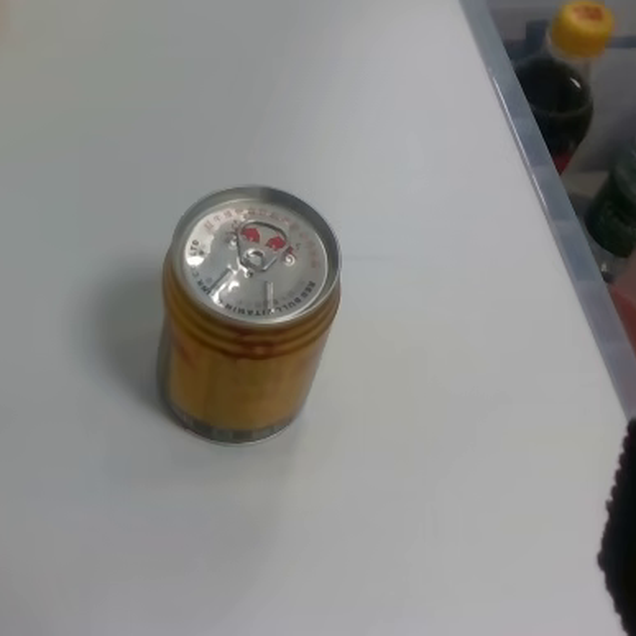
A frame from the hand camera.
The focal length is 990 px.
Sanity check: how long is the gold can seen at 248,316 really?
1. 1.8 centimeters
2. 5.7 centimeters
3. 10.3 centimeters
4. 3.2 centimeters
3.
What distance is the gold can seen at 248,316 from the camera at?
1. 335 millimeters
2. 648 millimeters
1.
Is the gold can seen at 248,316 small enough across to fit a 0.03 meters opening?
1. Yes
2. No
2.
